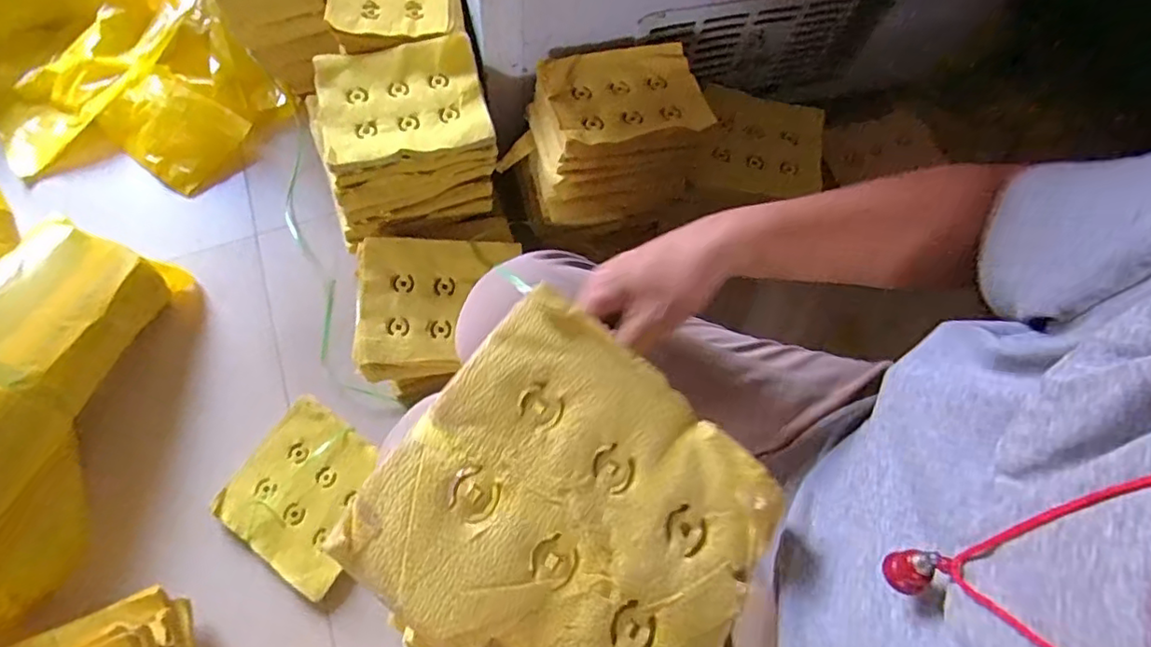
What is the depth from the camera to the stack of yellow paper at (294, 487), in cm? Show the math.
Opposite edges: (366, 439), (264, 563)
Actual size across the view: about 20.5 cm
Apparent size = sqrt((366 - 264)^2 + (563 - 439)^2) = 161 px
Focal length: about 590 px
Depth = focal length * actual size / apparent size = 590 * 20.5 / 161 = 75.1 cm
